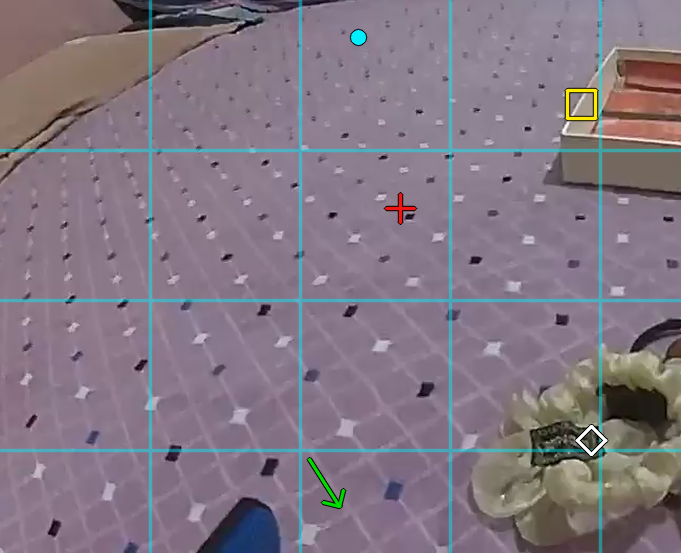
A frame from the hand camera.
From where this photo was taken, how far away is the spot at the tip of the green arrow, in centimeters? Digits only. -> 23.8
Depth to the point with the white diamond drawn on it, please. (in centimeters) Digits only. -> 21.2
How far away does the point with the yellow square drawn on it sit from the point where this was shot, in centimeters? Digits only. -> 43.2
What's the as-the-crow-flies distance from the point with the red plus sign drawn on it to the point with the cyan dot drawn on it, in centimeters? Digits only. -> 57.8
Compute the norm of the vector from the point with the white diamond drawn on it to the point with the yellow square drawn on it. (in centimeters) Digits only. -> 30.0
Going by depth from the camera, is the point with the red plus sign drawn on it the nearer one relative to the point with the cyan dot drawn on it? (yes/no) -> Yes
